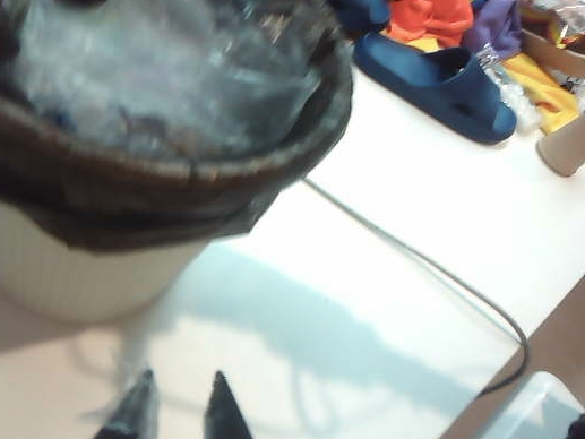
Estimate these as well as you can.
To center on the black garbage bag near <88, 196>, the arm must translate left.
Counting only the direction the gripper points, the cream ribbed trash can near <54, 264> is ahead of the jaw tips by 19.4 cm.
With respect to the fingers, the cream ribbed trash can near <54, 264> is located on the left.
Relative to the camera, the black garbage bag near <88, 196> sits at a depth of 22.1 cm.
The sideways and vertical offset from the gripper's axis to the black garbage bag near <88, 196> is 5.4 cm to the left and 3.2 cm down.
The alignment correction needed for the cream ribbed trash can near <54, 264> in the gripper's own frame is 10.5 cm to the left and 12.2 cm down.
